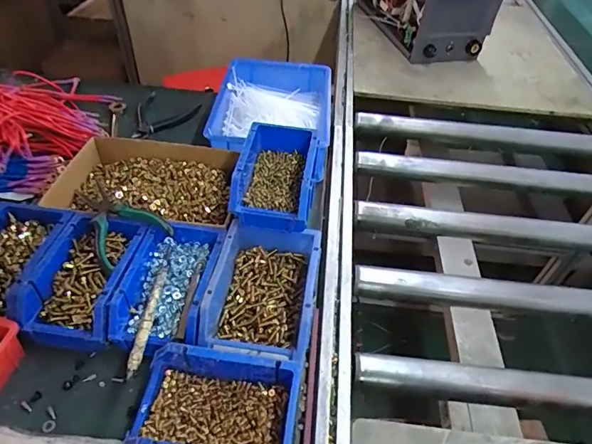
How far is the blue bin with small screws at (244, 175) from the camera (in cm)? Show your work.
Edge pixels: (272, 125), (272, 228)
True size across the line of sight ~ 14.5 cm
Size in the image = 228 - 125 = 103 px
Focal length ~ 430 px
Depth = focal length * true size / size in the image = 430 * 14.5 / 103 = 60.5 cm
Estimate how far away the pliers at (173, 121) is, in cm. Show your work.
Edge pixels: (136, 108), (201, 108)
True size across the line of sight ~ 13.0 cm
Size in the image = 201 - 136 = 65 px
Depth = focal length * true size / size in the image = 430 * 13.0 / 65 = 86.0 cm
